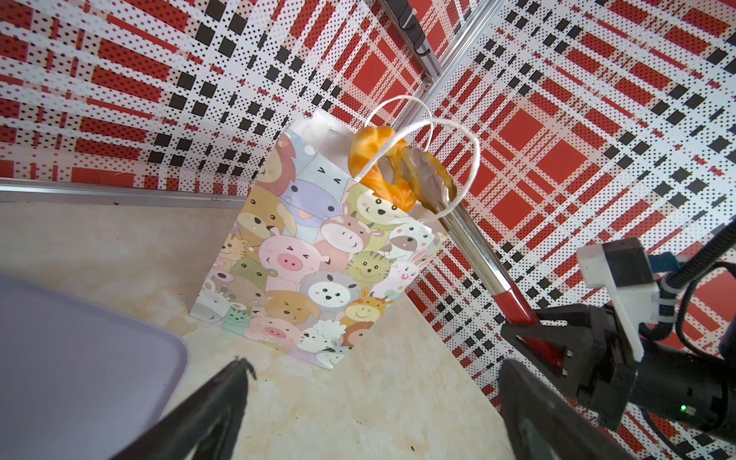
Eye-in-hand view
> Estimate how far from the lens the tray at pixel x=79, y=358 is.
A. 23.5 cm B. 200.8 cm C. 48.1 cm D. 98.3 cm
A
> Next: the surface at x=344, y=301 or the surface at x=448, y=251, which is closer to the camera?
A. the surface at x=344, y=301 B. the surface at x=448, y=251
A
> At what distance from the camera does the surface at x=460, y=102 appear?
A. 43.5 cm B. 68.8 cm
B
